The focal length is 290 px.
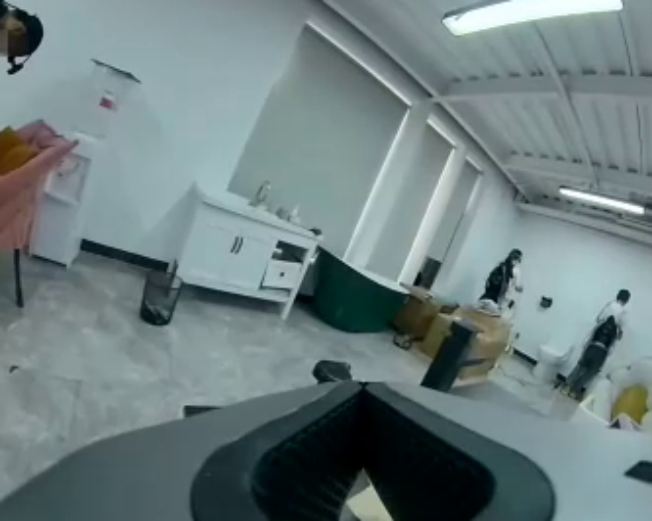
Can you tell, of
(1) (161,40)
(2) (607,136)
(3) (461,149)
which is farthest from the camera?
(3) (461,149)

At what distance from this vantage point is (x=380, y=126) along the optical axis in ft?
9.887

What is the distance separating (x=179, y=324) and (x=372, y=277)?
190.9 centimetres

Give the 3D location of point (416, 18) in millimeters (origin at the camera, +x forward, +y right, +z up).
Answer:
(2020, 745, 2129)

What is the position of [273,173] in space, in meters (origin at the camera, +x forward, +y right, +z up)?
(2.653, -0.499, 0.799)

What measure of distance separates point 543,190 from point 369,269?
3.326m

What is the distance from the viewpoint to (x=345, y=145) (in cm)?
290.7

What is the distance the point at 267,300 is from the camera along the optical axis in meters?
2.845

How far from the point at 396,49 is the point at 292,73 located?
105.2 centimetres

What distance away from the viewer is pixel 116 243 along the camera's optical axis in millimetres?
2191

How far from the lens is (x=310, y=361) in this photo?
2123 millimetres

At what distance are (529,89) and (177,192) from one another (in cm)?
321.0

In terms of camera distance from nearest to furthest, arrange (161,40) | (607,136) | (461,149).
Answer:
(161,40), (607,136), (461,149)

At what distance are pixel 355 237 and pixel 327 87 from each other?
166.9cm

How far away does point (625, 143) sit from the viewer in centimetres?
197.9

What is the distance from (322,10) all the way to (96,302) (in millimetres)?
2962

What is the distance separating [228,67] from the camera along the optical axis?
209.5 centimetres

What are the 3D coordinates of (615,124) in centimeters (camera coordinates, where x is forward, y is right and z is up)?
(184.1, 273.9, 125.9)

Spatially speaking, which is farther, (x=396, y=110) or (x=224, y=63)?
(x=396, y=110)

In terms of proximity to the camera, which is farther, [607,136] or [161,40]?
[607,136]

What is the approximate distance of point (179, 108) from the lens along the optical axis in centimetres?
205.6

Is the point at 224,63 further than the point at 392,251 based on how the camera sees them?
No

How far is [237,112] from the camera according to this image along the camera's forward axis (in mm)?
2276
